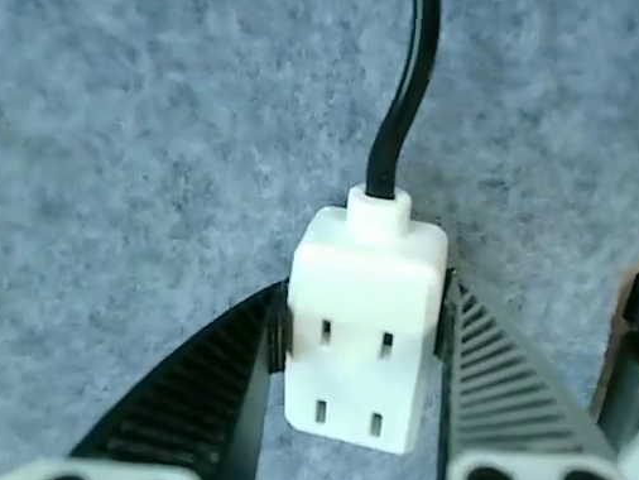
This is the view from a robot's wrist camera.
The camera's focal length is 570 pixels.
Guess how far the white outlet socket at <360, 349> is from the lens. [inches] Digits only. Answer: 5.0
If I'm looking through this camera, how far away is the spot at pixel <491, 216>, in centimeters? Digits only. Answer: 12.4
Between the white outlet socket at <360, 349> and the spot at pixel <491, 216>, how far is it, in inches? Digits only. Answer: 1.6
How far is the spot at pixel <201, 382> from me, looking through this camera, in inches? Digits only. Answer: 3.9
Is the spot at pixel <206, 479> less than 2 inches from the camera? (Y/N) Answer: N
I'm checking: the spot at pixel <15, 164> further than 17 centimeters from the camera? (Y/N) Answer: N
